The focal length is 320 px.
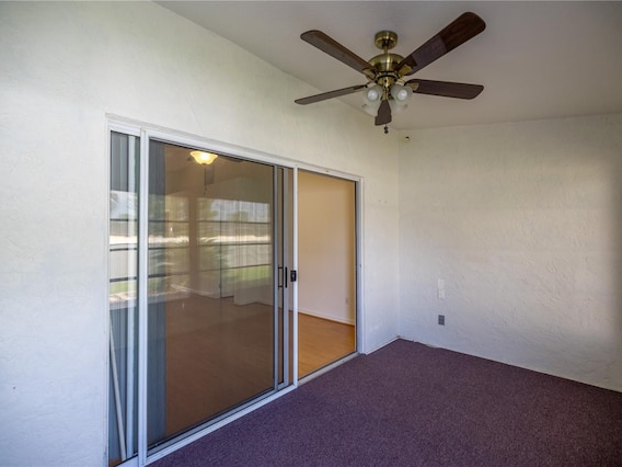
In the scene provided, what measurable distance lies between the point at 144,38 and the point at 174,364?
200cm

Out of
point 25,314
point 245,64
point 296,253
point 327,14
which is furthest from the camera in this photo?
point 296,253

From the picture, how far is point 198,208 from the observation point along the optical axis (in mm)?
2186

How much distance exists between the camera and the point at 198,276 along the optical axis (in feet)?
7.24

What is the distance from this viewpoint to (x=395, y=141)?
161 inches

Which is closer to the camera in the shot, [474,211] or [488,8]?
[488,8]

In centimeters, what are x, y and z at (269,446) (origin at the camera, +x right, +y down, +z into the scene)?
(-27, 140, 210)

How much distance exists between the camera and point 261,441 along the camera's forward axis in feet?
7.08

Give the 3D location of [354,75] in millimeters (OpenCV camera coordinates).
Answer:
(363, -1313, 2615)

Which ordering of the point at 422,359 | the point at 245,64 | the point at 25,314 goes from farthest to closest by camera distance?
the point at 422,359 > the point at 245,64 > the point at 25,314

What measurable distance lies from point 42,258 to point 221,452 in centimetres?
154

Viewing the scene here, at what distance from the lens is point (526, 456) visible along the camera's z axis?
197cm

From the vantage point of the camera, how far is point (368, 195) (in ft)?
12.1

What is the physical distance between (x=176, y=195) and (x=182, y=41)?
99 cm

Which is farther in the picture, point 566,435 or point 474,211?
point 474,211

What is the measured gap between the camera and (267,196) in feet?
8.69

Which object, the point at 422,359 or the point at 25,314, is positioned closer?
the point at 25,314

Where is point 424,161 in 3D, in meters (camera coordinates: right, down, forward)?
(1.43, -0.90, 3.93)

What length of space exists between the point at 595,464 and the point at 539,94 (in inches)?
109

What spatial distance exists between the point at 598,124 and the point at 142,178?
3973 millimetres

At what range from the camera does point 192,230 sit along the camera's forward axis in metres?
2.16

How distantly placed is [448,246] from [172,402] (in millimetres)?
3201

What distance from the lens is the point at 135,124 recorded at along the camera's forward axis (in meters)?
1.89
